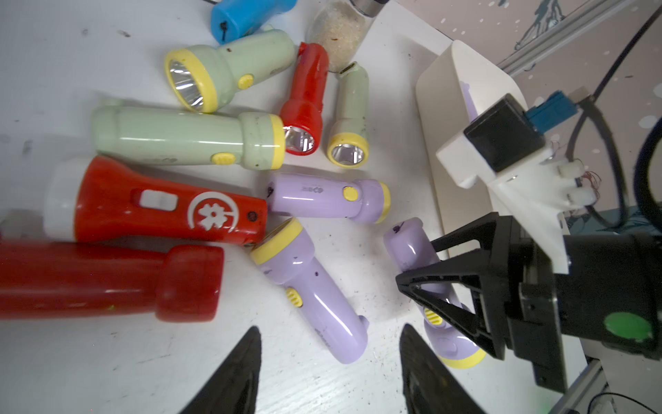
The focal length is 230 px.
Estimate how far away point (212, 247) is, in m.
0.158
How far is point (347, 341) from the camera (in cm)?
18.7
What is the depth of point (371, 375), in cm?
22.8
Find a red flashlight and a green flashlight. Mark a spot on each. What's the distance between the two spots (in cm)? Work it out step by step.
Red flashlight: at (302, 109), depth ≈ 21.4 cm
Green flashlight: at (208, 72), depth ≈ 17.3 cm
Difference across the image ≈ 6.6 cm
Depth difference = 21.4 − 17.3 = 4.1 cm
Total distance = √(difference across the image² + depth difference²) = √(6.6² + 4.1²) = 7.8 cm
